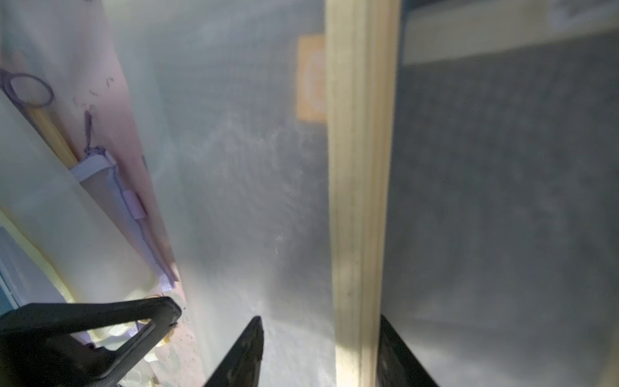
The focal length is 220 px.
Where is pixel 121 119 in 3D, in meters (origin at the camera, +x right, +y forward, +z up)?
(-0.133, 0.151, 0.051)

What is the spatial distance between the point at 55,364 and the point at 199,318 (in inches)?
3.61

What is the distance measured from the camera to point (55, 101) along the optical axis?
0.594 ft

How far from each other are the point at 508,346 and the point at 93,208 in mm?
273

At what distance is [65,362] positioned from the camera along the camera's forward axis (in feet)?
0.350

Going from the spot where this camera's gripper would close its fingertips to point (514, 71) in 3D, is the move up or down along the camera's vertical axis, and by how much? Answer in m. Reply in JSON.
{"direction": "up", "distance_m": 0.085}

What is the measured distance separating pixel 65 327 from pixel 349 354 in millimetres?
140

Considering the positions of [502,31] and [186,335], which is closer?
[502,31]

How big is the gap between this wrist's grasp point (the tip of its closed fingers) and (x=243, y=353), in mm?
33

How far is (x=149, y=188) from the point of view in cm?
16.1

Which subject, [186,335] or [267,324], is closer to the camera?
[267,324]

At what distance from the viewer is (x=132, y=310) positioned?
122mm

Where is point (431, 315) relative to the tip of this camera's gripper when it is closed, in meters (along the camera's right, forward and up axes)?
(0.056, 0.007, 0.000)

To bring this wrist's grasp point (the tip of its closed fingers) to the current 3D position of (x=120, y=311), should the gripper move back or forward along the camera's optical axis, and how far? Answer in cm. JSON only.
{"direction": "forward", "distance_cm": 2.7}

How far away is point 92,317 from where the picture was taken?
0.117 metres

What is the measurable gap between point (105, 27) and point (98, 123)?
0.219 feet

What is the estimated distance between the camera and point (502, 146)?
0.224 feet

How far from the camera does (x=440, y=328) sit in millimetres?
102

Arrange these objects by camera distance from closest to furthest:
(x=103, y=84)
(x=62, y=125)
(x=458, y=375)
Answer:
1. (x=458, y=375)
2. (x=103, y=84)
3. (x=62, y=125)

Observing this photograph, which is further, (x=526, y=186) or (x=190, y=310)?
(x=190, y=310)

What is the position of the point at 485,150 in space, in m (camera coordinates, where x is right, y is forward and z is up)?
(0.056, 0.070, 0.015)

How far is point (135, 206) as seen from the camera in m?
0.168

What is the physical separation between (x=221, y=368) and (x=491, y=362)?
11.4cm

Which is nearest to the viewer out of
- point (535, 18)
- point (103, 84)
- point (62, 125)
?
point (535, 18)

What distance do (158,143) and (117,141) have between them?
5.0 cm

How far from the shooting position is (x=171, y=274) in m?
0.186

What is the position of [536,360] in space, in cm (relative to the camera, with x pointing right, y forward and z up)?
(9.3, 9.0, -6.2)
